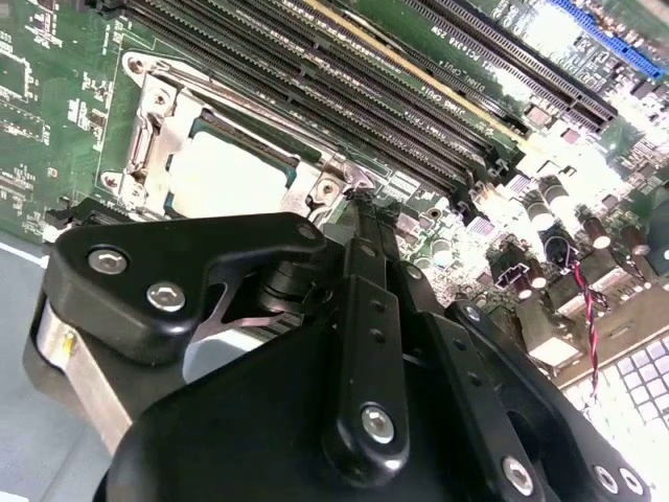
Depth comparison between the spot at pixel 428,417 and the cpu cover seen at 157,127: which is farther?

The cpu cover seen at 157,127.

